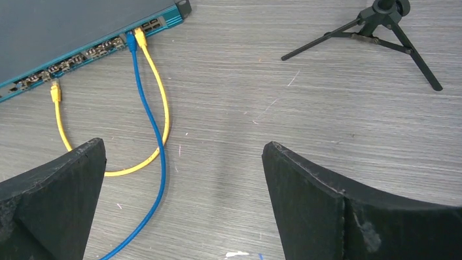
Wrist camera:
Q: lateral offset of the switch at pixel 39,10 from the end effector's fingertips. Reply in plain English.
Close to 0.247 metres to the left.
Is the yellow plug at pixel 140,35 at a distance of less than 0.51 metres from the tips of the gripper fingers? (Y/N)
Y
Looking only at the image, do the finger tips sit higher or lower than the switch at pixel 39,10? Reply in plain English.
The finger tips are lower in the image.
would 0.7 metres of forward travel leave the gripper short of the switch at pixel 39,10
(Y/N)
N
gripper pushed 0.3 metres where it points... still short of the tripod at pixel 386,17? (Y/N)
N
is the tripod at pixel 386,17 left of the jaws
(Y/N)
N
